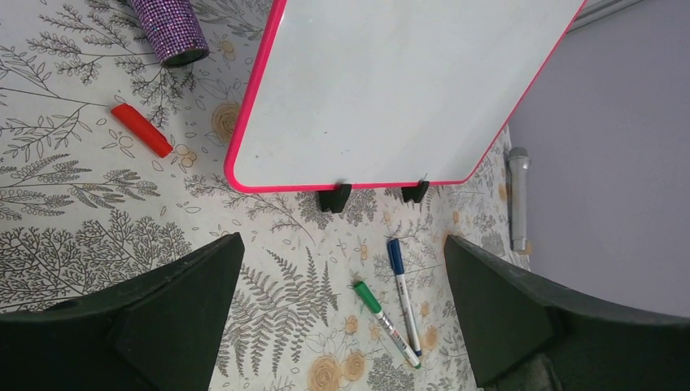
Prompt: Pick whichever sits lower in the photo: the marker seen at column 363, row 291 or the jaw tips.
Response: the marker seen at column 363, row 291

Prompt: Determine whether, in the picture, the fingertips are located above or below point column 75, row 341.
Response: above

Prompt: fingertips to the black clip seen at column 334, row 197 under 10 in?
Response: yep

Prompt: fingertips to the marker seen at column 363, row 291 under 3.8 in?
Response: nope

